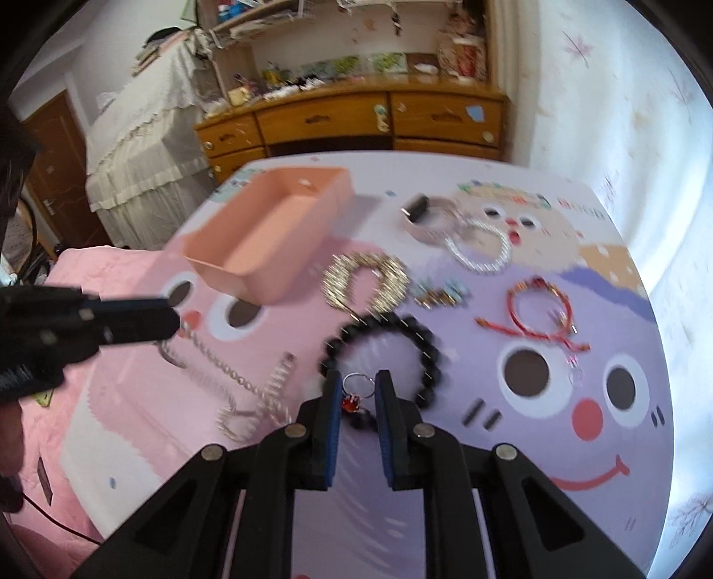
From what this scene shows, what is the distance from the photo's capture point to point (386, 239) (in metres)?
0.268

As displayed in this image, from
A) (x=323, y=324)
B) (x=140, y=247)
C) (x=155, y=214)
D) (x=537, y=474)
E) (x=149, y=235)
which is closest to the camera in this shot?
(x=537, y=474)

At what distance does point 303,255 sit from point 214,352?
12.5cm

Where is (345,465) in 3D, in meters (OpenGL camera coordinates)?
(-0.008, -0.101, -0.152)

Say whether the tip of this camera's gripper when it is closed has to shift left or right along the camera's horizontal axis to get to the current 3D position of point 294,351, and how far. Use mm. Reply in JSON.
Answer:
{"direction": "left", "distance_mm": 51}

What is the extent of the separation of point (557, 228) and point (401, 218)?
0.193 metres

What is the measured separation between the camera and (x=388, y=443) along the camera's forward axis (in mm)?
77

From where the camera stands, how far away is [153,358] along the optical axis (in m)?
0.222

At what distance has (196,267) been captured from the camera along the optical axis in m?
0.240

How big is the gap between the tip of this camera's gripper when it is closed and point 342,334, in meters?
0.073

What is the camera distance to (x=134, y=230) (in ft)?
4.280

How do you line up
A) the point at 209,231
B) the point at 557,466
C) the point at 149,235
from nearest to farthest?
the point at 557,466 < the point at 209,231 < the point at 149,235

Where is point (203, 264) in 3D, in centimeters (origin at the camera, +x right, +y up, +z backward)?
(-14.6, 3.9, -22.6)

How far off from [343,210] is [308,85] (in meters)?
0.758

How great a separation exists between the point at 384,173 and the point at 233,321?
28.4 centimetres

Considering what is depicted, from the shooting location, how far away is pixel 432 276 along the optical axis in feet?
0.760

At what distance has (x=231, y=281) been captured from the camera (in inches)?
8.77

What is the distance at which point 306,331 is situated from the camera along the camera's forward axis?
0.711 ft

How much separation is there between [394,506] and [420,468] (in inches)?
3.87

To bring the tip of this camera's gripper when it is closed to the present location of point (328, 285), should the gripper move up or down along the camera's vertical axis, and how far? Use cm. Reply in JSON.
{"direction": "up", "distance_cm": 5.5}

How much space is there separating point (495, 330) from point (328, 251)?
0.570 ft

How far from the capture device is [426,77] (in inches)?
27.16

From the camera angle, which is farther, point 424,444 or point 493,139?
point 493,139

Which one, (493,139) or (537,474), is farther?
(493,139)

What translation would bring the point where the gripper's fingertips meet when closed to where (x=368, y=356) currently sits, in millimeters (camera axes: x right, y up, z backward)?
(7, 0, -67)

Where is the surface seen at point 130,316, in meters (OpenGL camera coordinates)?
(-0.096, -0.004, -0.086)

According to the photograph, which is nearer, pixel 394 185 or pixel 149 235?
pixel 394 185
